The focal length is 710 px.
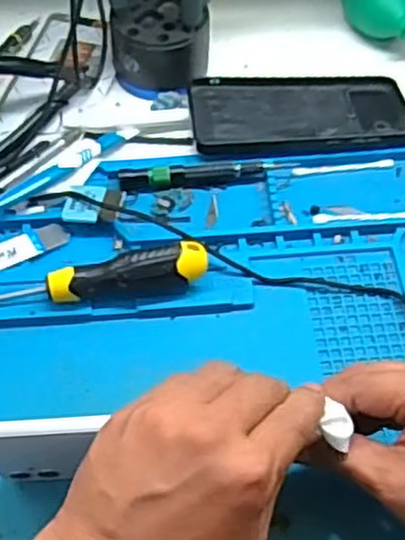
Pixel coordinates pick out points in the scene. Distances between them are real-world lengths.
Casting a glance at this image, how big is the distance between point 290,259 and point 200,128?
0.128 metres

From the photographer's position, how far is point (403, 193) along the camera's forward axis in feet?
1.797

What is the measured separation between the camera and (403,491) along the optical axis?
33.3cm

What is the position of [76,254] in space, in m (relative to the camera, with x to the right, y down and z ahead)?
(-0.090, -0.010, 0.505)

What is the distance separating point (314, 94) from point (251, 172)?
108mm

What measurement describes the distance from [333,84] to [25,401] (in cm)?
36.6

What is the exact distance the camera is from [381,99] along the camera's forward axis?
0.593m

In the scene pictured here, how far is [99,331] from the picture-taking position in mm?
468

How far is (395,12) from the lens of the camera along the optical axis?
1.986ft

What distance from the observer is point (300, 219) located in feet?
1.729

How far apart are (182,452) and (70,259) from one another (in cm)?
24.6

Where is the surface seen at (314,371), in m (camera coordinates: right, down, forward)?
(0.073, 0.067, 0.456)

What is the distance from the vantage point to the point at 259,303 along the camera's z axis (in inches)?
19.11

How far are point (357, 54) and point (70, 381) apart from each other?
383mm

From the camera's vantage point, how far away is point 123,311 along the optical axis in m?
0.474

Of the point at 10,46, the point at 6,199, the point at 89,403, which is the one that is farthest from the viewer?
the point at 10,46

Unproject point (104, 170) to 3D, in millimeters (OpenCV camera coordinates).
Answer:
(-75, -75, 546)

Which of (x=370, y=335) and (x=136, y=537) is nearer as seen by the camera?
(x=136, y=537)

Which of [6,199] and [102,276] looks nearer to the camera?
[102,276]

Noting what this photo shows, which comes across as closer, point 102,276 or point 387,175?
point 102,276

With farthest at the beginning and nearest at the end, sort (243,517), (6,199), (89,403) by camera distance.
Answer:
(6,199) > (89,403) > (243,517)

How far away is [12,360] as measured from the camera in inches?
18.01
